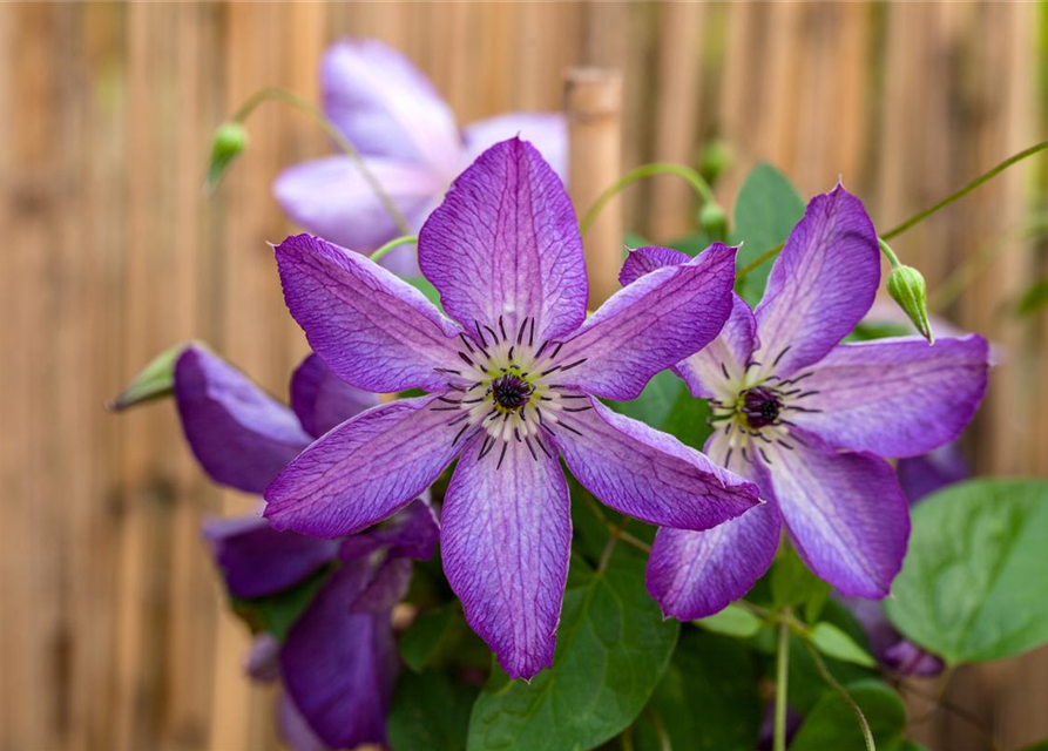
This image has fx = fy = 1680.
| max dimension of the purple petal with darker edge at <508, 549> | 4.2cm |
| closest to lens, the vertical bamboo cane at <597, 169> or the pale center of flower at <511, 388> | the pale center of flower |
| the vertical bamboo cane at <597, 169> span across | 1.2cm |
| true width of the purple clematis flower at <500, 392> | 8.4cm |
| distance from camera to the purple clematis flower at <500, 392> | 29.8cm |
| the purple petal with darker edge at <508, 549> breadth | 2.2cm |
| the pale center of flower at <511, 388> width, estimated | 2.7cm |
